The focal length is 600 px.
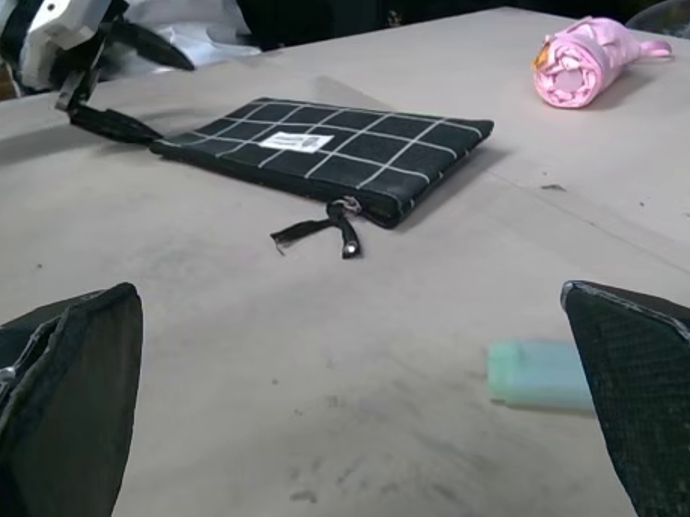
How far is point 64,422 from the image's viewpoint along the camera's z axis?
0.213 feet

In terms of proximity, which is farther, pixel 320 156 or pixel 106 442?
pixel 320 156

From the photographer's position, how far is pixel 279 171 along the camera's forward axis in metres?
0.371

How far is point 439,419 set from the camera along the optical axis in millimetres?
214

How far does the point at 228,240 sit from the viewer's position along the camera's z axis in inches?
12.88

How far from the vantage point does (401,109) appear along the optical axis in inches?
19.81

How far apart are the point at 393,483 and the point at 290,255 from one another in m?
0.146

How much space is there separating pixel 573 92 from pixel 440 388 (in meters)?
0.335

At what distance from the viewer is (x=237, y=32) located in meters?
0.925

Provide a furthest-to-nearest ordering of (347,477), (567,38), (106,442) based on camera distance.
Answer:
(567,38)
(347,477)
(106,442)

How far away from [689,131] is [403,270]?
0.263 m

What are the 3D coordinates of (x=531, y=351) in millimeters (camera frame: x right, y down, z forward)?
(71, 36, 238)

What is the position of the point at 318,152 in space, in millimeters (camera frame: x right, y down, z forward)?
(-17, -68, 384)

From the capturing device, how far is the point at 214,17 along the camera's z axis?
897 mm

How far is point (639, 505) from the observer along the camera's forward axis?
86 millimetres

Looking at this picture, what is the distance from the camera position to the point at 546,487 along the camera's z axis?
0.623 ft

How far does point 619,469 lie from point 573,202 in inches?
10.95

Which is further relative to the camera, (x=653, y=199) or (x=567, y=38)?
(x=567, y=38)

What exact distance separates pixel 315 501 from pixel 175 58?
1.283ft

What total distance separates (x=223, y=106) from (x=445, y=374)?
381 mm

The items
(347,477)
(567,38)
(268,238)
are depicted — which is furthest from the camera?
(567,38)

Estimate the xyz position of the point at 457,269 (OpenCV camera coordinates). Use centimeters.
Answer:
(5.4, 0.5, 29.5)

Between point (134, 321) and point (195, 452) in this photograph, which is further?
point (195, 452)
